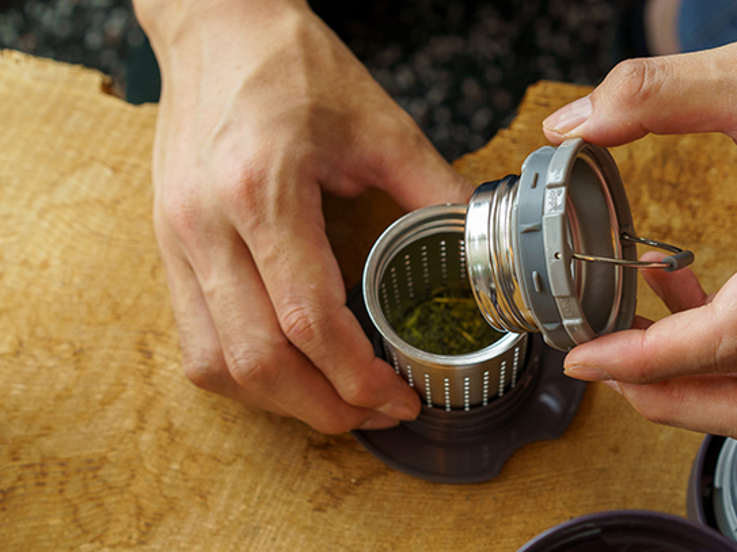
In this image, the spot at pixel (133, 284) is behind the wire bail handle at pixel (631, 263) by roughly 0.089 meters.
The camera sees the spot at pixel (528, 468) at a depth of 0.323 meters.
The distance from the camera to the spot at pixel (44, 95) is 0.357 meters.
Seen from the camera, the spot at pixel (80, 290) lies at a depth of 0.338 meters.
